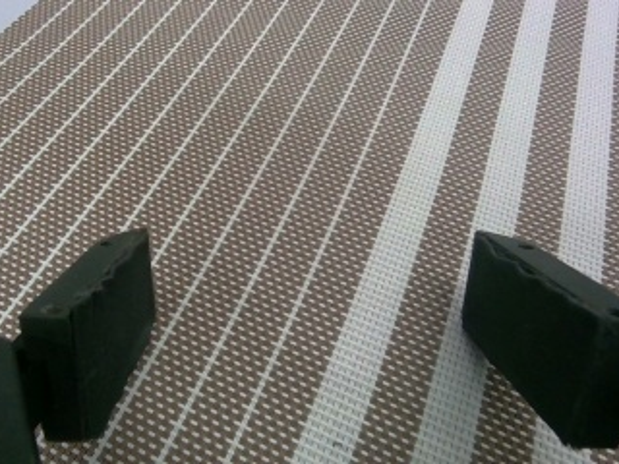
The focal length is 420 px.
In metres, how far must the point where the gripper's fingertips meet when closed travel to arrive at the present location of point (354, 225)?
0.019

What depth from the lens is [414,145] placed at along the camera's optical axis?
135 mm

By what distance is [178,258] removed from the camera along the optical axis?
10.9cm

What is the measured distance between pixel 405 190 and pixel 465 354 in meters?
0.049

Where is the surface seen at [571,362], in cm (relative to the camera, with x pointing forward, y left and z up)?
(6.7, -3.9, -2.0)

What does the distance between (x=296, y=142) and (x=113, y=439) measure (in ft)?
0.309

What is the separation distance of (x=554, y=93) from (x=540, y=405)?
0.119m

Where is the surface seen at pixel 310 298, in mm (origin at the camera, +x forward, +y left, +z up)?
(108, 0, -17)

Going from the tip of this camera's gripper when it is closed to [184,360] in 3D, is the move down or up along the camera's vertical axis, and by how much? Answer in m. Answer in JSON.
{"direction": "down", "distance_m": 0.022}

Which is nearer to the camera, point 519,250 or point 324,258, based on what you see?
point 519,250

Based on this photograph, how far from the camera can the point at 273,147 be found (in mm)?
130

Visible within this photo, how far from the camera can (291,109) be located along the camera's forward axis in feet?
0.454

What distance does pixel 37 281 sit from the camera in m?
0.102

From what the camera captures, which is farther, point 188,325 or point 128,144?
point 128,144

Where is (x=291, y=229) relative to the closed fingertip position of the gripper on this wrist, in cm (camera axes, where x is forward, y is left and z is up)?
(0.4, 0.4, 0.9)

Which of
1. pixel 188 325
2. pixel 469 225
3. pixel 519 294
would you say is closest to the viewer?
pixel 519 294

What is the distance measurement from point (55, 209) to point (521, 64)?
16.4 cm

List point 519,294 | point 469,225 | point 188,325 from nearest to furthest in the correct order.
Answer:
point 519,294 < point 188,325 < point 469,225

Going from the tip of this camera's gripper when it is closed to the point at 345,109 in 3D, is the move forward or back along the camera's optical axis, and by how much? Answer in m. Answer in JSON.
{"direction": "forward", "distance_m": 0.028}

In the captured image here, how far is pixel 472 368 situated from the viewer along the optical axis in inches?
3.81

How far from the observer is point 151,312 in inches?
3.86

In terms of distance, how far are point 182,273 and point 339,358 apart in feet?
0.147

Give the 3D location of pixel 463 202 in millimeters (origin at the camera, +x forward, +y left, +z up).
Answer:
(126, -44, 9)

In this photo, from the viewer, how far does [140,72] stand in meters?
0.140

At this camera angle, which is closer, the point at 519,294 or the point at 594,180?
the point at 519,294

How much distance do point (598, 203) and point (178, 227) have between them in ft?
0.401

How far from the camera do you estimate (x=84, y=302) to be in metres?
0.061
